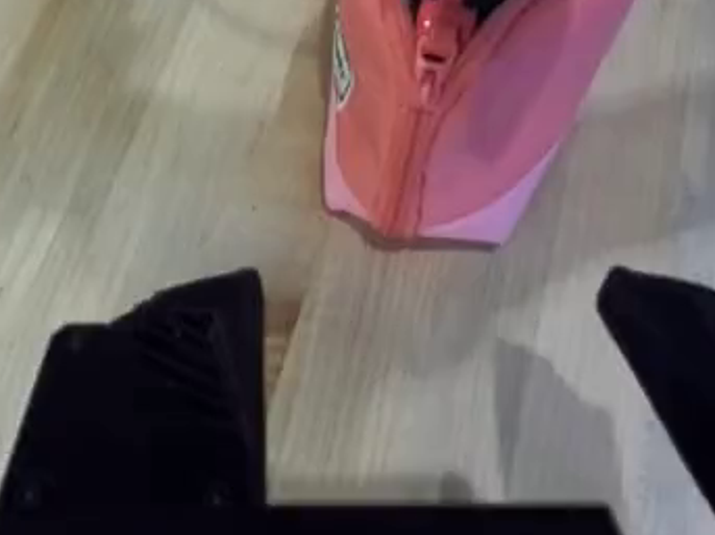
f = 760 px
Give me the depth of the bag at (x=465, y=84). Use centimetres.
The camera is 24.5 cm from the bag at (x=465, y=84).
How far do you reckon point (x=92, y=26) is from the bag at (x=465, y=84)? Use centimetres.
Roughly 18.5 cm.
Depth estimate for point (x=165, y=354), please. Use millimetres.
132 mm, roughly.
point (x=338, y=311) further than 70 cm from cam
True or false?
false
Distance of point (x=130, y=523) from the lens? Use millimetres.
Close to 96 mm.
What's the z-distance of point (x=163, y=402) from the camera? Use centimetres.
The depth is 12.1 cm.
